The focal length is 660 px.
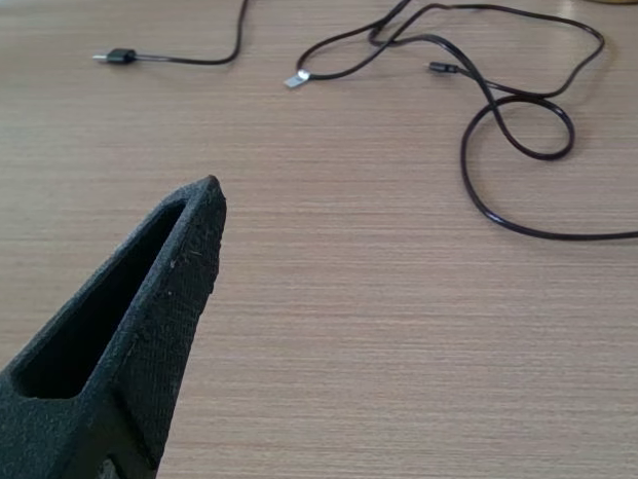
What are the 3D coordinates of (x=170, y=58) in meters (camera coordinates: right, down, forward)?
(-0.108, -0.135, 0.511)

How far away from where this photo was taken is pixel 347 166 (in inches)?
15.96

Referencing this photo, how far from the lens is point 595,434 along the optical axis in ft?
0.890

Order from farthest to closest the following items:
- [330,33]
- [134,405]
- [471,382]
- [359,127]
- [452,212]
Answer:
[330,33] → [359,127] → [452,212] → [471,382] → [134,405]

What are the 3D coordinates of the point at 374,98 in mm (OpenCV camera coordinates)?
(39, -96, 448)

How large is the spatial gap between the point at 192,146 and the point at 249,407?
7.67 inches

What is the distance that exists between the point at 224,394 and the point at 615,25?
1.263 ft

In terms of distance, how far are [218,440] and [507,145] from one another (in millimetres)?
237

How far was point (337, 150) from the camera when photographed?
1.368 ft

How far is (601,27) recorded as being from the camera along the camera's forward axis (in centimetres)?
46.9

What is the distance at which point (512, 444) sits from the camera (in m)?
0.275

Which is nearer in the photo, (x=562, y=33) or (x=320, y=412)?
(x=320, y=412)

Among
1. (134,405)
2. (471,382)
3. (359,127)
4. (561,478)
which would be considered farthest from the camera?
(359,127)

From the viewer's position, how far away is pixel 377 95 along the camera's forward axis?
17.68 inches

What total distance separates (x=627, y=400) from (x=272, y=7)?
1.344 ft

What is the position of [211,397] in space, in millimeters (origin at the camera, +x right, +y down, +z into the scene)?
(-47, 71, 313)

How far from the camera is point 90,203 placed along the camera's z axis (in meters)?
0.416

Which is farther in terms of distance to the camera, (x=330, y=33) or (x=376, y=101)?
(x=330, y=33)

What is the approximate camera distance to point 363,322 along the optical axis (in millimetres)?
328

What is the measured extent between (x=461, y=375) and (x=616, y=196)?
148 mm

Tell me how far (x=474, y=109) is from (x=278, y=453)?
0.252 meters

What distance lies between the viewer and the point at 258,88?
47.2 centimetres

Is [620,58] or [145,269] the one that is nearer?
[145,269]
